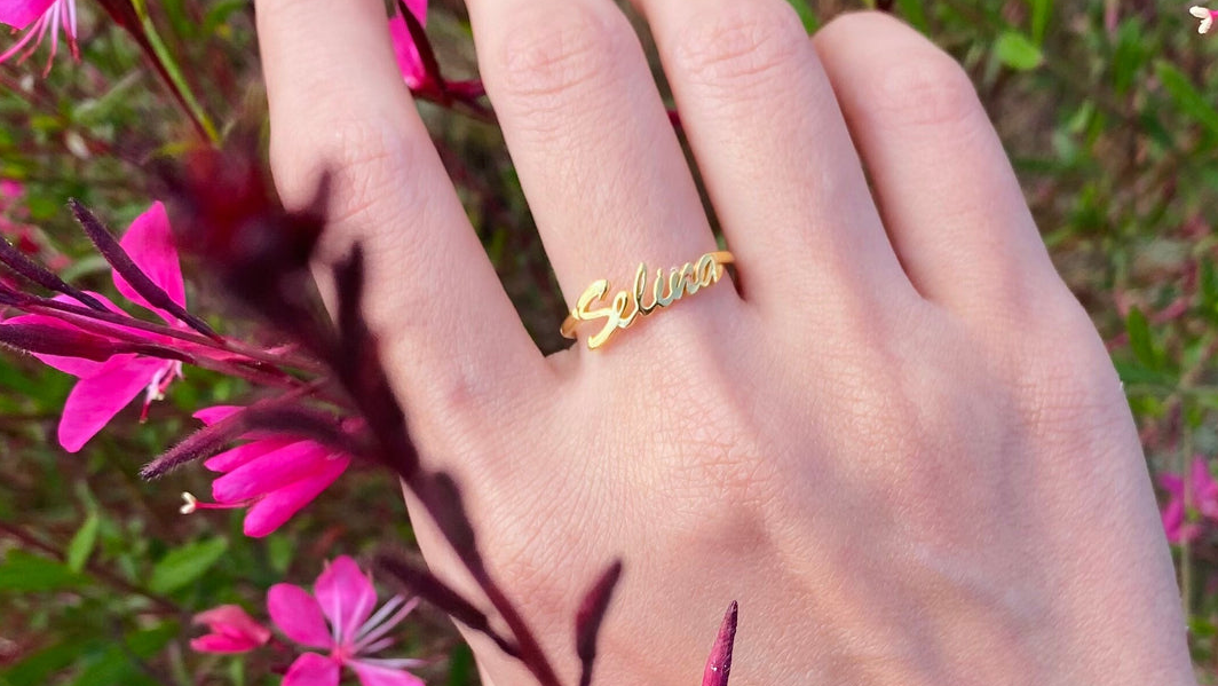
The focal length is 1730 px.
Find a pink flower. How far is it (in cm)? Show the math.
Position in the image: (121, 369)
Edge pixels: (76, 451), (168, 217)
Size in the image = sqrt((168 - 76)^2 + (451 - 217)^2) = 251 px
Real size ≈ 2.4 cm
Distance = focal length * real size / size in the image = 1730 * 2.4 / 251 = 16.5 cm
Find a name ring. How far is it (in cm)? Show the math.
Position in the image: (639, 297)
Edge pixels: (561, 329), (732, 258)
Size in the image = sqrt((732 - 561)^2 + (329 - 258)^2) = 185 px
Real size ≈ 2.1 cm
Distance = focal length * real size / size in the image = 1730 * 2.1 / 185 = 19.6 cm
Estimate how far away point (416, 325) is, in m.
0.190
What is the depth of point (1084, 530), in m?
0.196
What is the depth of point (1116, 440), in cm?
20.1
